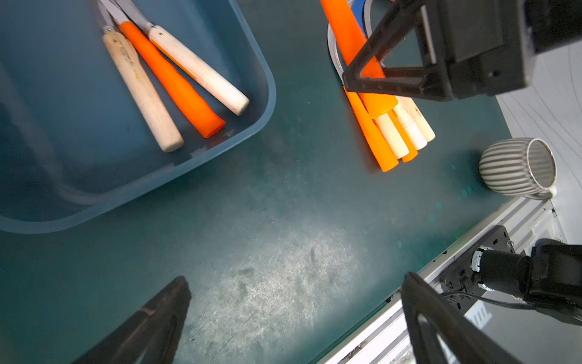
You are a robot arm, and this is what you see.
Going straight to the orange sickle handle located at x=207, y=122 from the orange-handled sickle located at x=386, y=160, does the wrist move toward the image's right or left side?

left

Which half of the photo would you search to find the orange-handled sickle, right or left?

right

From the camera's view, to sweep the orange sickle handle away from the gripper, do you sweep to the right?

no

